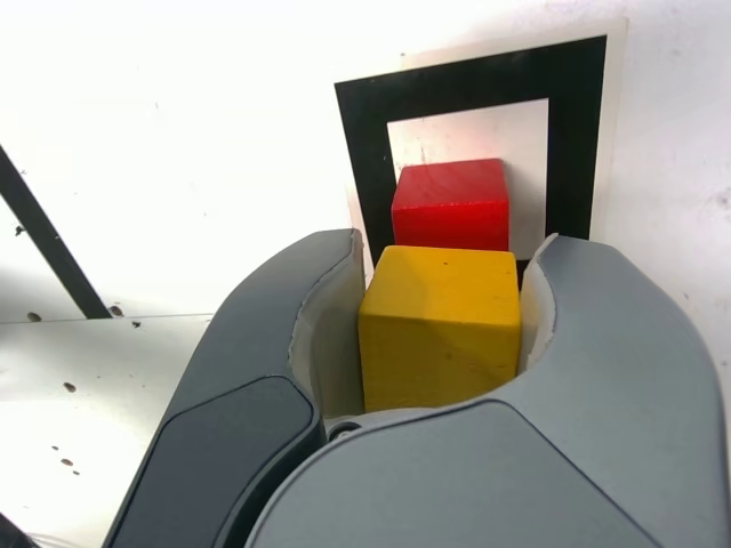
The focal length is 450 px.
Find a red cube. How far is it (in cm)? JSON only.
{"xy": [450, 204], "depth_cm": 15.0}
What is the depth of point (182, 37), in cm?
17.3
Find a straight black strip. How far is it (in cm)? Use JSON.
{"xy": [16, 193], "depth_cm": 23.1}
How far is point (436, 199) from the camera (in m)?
0.15
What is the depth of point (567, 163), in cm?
17.7
